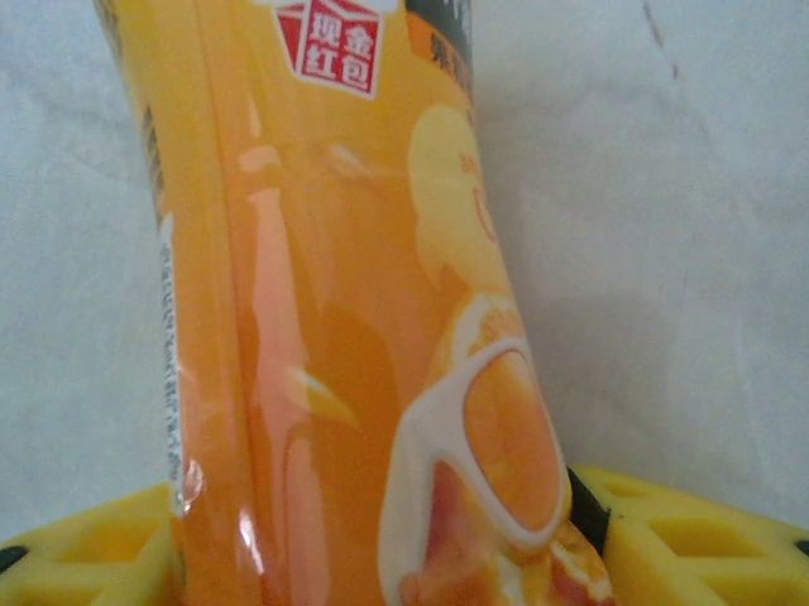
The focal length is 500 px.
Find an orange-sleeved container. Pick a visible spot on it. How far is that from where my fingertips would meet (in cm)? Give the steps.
Where the fingertips would meet: pixel (406, 491), depth ≈ 9.3 cm
Orange-sleeved container: pixel (363, 448), depth ≈ 5.4 cm
Ahead = object depth - fingertip depth = 5.4 - 9.3 = -3.9 cm
Right of the fingertips ≈ -0.5 cm
Down from the fingertips ≈ -1.9 cm
Distance = sqrt(ahead^2 + right^2 + down^2) = sqrt((-3.9)^2 + (-0.5)^2 + (-1.9)^2) = 4.4 cm
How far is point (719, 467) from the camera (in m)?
0.089
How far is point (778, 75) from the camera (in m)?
0.090
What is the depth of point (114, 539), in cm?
7.0
